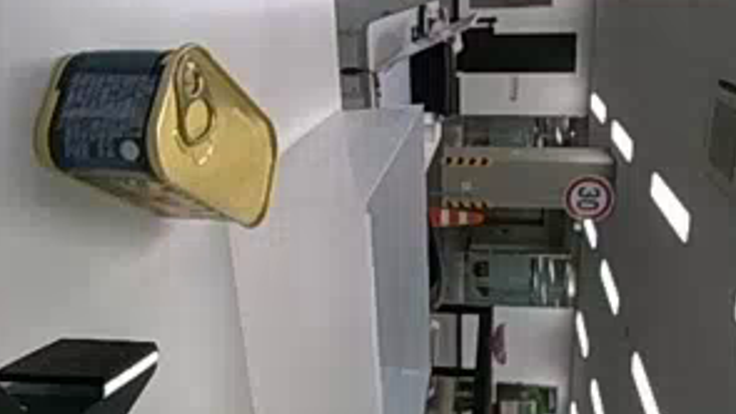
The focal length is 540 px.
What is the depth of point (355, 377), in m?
0.334
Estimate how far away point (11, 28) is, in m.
0.179
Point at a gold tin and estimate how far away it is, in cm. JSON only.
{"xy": [158, 135], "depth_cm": 18.5}
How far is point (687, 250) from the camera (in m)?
4.764
